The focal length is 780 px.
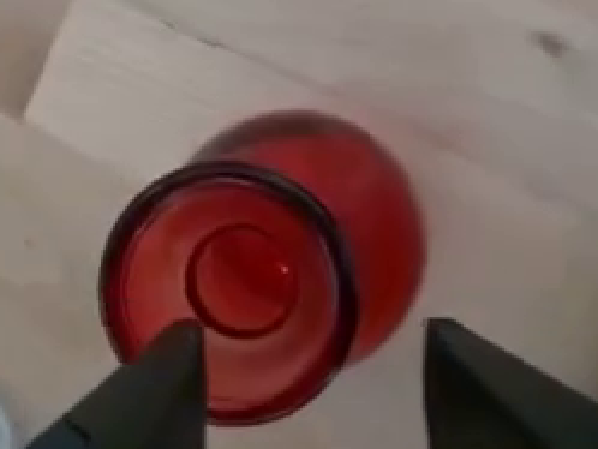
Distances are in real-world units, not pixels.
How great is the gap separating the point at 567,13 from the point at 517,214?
0.06 metres

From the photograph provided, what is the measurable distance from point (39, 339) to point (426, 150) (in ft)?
0.43

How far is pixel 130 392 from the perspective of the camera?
7.8 centimetres

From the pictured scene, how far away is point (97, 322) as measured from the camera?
0.783 ft

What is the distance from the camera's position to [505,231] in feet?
0.72

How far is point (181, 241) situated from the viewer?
130 mm

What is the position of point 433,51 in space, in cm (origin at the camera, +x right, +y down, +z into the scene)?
(3.7, -4.8, 21.7)

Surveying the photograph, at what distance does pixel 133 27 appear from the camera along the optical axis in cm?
22.8

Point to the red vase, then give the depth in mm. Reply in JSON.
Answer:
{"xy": [260, 265], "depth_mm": 131}

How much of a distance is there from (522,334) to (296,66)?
0.10 meters

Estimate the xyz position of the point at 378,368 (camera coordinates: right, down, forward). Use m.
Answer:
(0.023, 0.042, 0.228)

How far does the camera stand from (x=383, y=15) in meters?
0.22

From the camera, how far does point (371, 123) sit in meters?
0.22

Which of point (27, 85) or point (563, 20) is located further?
point (27, 85)

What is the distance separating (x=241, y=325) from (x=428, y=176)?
0.10 m

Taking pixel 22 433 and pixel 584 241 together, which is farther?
pixel 22 433

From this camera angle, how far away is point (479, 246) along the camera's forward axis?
0.724ft

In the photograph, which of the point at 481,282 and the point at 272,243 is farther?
the point at 481,282
